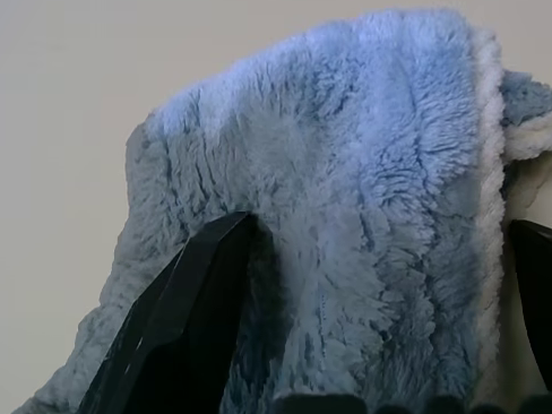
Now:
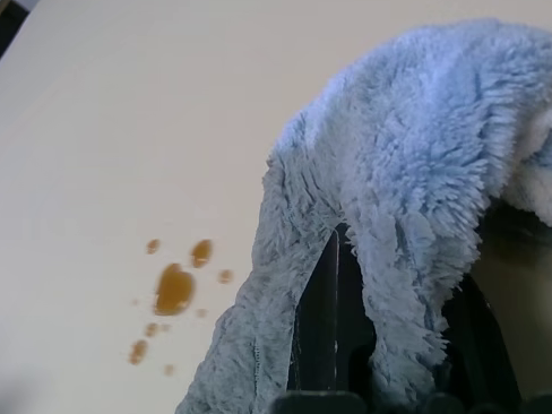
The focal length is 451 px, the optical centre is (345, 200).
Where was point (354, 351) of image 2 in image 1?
on the gripper
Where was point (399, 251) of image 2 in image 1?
moved
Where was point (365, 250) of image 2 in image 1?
moved
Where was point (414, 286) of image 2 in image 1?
moved
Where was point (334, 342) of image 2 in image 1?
on the gripper
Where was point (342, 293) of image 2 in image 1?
on the gripper
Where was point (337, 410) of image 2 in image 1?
on the gripper
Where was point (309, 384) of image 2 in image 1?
on the gripper
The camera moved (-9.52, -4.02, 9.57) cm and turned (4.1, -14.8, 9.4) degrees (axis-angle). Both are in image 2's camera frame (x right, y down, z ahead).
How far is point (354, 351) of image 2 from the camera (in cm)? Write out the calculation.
Same point in image 1: it moves with the camera, so can't triangulate
Depth ~ 7.9 cm
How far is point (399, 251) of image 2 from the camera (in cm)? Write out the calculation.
Same point in image 1: it moved, so can't triangulate
Depth ~ 8.6 cm
